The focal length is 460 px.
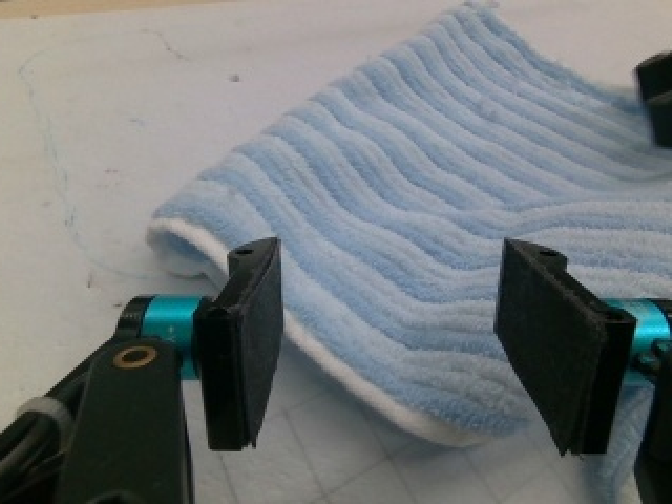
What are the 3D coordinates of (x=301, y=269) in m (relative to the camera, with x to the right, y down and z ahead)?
(-0.011, 0.006, 0.153)

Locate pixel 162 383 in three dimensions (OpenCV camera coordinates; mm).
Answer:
(-23, 18, 62)

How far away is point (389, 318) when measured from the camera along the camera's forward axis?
0.469ft

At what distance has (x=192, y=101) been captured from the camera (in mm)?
221

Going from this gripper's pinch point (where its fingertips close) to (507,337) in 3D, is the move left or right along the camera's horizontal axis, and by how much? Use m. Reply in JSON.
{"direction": "right", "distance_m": 0.024}

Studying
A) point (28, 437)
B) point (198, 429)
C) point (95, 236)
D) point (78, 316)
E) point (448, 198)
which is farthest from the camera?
point (448, 198)

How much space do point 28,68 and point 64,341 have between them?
0.532 ft

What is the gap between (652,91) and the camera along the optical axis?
22.2 cm

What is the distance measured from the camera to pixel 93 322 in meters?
0.139

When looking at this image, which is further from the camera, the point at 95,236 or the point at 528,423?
the point at 95,236

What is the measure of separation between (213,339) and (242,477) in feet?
0.205

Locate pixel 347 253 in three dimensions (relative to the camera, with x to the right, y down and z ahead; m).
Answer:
(0.004, 0.000, 0.163)

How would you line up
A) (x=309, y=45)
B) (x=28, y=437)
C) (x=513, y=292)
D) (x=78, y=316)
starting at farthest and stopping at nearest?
1. (x=309, y=45)
2. (x=78, y=316)
3. (x=513, y=292)
4. (x=28, y=437)

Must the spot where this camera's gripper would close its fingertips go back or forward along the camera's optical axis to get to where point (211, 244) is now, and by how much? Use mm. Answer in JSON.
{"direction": "forward", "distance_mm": 19}

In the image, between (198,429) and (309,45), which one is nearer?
(198,429)

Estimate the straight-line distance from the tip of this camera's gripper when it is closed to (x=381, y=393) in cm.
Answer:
3.6

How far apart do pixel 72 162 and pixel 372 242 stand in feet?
0.406

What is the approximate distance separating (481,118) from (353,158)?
0.277ft

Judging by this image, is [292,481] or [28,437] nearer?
[28,437]

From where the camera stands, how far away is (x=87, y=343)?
13.4cm

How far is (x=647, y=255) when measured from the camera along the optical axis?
0.143 metres

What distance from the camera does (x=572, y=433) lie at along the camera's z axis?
0.235 ft

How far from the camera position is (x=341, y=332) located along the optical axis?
132 millimetres

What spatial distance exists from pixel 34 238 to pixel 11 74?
113 millimetres

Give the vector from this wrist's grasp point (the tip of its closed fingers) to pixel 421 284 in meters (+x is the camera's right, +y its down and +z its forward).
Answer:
(0.018, 0.004, 0.046)

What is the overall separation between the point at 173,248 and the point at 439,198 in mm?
109

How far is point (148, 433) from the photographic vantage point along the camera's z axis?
0.054 m
